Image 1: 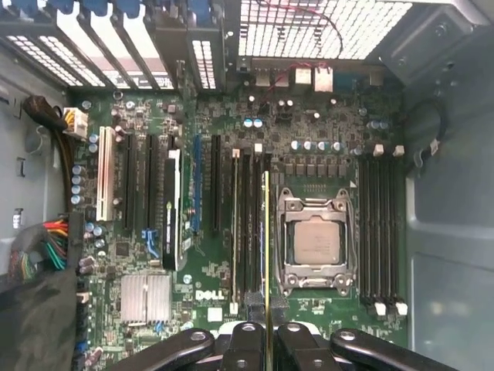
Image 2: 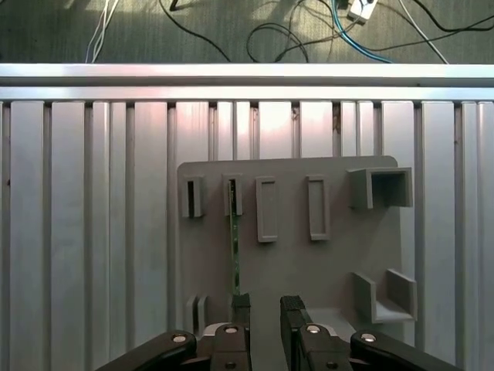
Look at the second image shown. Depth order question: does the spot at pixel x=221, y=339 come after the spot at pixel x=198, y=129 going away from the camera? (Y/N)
N
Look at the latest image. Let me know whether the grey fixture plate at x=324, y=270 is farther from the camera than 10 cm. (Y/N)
Y
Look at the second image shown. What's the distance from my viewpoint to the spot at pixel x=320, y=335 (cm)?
Approximately 10.7 cm.
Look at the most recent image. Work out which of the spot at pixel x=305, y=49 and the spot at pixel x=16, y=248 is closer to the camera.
The spot at pixel x=16, y=248.
